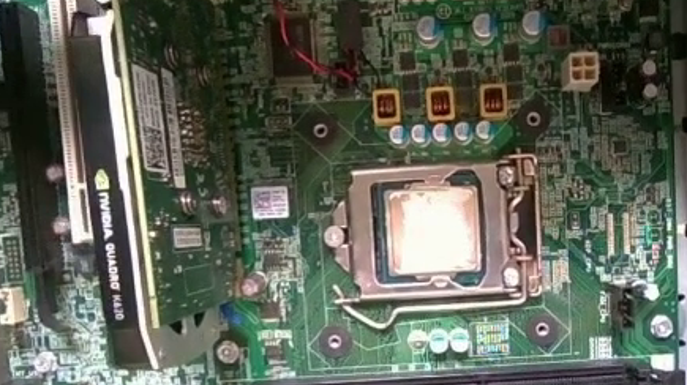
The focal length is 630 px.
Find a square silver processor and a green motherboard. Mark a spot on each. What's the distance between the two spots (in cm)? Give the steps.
Square silver processor: at (433, 221), depth ≈ 21.8 cm
Green motherboard: at (398, 166), depth ≈ 21.8 cm
Difference in the image plane ≈ 2.3 cm
Depth difference = 21.8 − 21.8 = 0.0 cm
Straight-line distance = √(difference in the image plane² + depth difference²) = √(2.3² + 0.0²) = 2.3 cm
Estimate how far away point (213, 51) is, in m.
0.209
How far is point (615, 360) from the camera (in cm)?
22.6
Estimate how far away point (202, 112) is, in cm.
19.2
